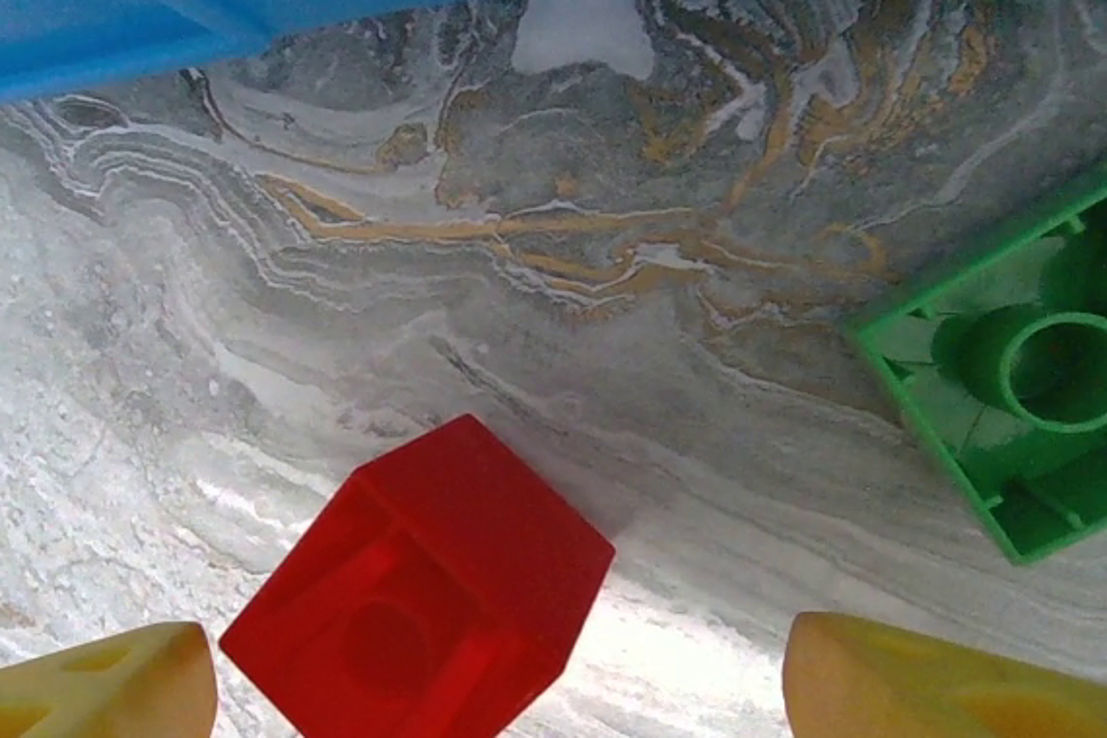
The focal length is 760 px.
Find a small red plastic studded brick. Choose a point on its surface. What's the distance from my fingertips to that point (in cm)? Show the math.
Where the fingertips would meet: at (500, 657), depth ≈ 9.3 cm
Small red plastic studded brick: at (418, 641), depth ≈ 8.8 cm
Ahead = object depth − fingertip depth = 8.8 − 9.3 = -0.5 cm
Right of the fingertips ≈ -1.0 cm
Down from the fingertips ≈ -0.4 cm
Straight-line distance = √(ahead² + right² + down²) = √((-0.5)² + (-1.0)² + (-0.4)²) = 1.2 cm
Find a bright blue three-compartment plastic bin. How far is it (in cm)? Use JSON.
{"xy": [160, 0], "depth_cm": 8.5}
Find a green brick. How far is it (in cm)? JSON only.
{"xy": [1012, 379], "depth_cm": 9.0}
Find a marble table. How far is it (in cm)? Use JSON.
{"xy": [100, 389], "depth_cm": 14.9}
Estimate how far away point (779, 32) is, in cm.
10.5
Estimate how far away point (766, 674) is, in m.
0.12
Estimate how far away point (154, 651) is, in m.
0.08
